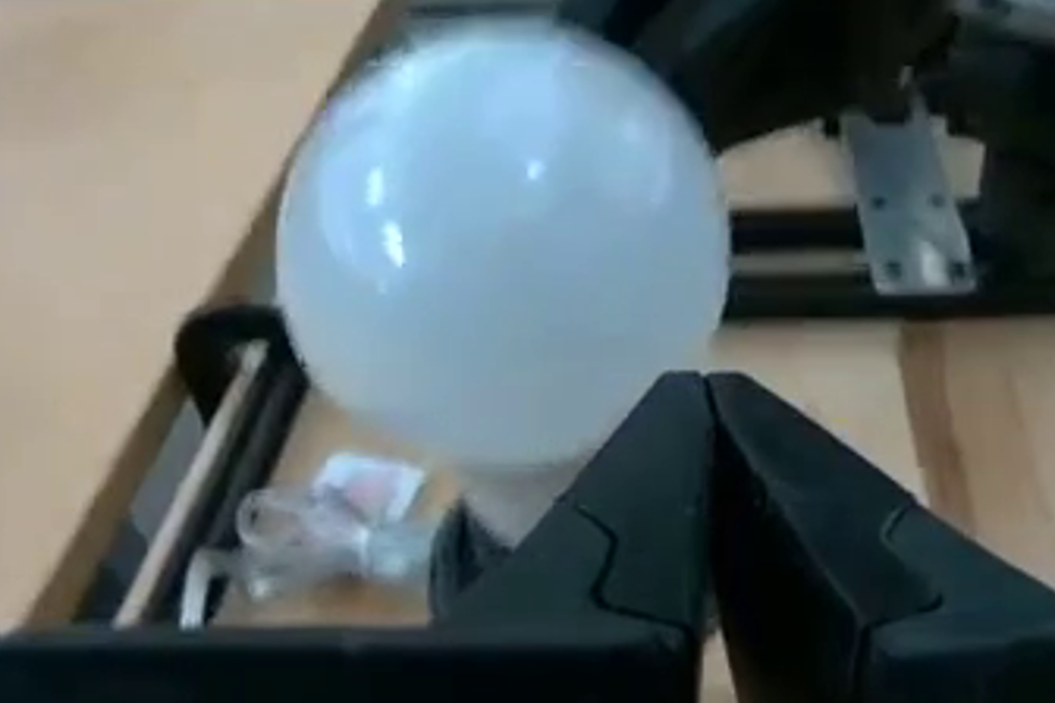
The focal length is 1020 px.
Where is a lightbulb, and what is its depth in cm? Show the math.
Location: (500, 227)
Opposite edges: (343, 403), (661, 86)
Span in the image = sqrt((661 - 343)**2 + (403 - 86)**2) = 449 px
Physical span ~ 6.2 cm
Distance = focal length * physical span / span in the image = 1020 * 6.2 / 449 = 14.1 cm
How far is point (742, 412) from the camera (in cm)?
9.2
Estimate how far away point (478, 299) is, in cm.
13.2
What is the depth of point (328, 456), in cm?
46.3
